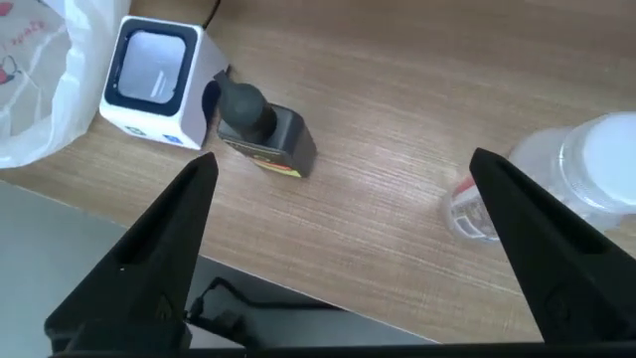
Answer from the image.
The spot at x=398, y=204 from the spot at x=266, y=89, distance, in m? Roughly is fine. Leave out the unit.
0.19
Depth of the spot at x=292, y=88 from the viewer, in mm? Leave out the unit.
368
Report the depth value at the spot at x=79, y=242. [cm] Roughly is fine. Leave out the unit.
114
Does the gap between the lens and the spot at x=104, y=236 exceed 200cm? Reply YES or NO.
NO
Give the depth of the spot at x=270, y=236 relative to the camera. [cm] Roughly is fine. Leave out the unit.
34
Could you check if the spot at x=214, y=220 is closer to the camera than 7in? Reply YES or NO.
NO
